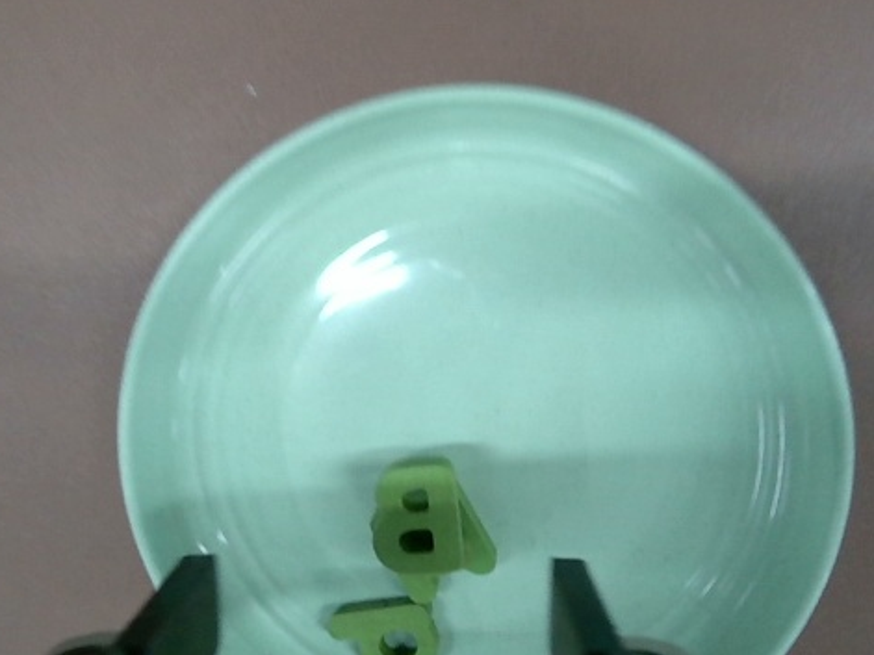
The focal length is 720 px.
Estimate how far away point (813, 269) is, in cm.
20.5
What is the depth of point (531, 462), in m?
0.216
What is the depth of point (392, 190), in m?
0.205
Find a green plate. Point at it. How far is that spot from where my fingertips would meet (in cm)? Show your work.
Where the fingertips would meet: at (382, 610), depth ≈ 16.4 cm
Green plate: at (498, 279), depth ≈ 20.9 cm
Ahead = object depth - fingertip depth = 20.9 - 16.4 = 4.5 cm
Right of the fingertips ≈ 3.1 cm
Down from the fingertips ≈ -7.9 cm
Distance = sqrt(ahead^2 + right^2 + down^2) = sqrt(4.5^2 + 3.1^2 + (-7.9)^2) = 9.6 cm
